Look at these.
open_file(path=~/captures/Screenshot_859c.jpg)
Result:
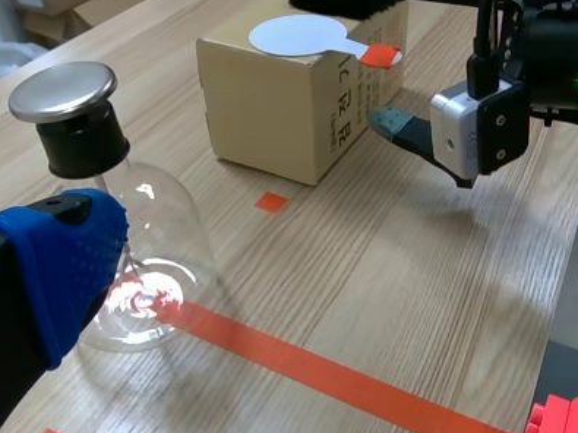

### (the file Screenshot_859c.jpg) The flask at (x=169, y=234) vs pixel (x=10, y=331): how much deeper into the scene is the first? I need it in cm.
23.2

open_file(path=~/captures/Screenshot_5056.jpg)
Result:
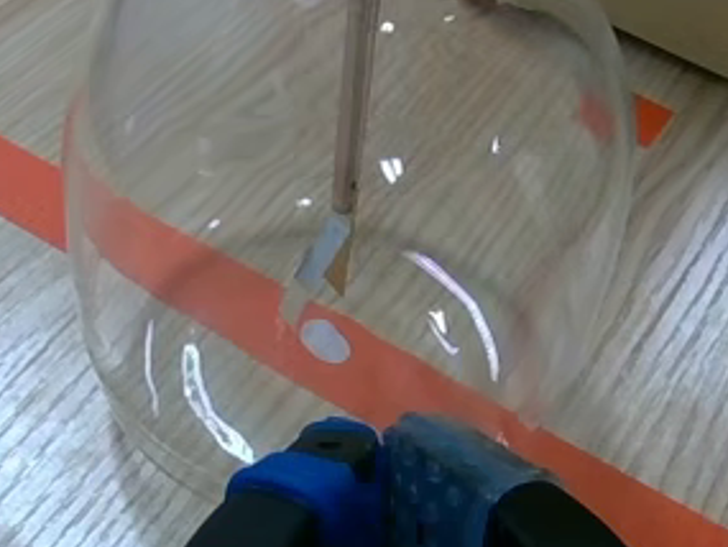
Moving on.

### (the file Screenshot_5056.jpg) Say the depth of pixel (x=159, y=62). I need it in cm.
13.7

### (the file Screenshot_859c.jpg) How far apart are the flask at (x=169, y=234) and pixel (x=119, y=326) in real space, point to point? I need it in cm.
6.1

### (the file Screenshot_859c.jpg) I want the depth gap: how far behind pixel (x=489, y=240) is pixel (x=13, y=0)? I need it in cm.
184.1

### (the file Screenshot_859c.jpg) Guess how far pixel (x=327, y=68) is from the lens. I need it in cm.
39.5

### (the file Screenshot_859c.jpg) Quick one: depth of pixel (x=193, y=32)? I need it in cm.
68.5

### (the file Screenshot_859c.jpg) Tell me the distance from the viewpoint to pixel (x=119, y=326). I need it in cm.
32.6

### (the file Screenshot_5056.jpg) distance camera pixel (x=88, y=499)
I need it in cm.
18.4

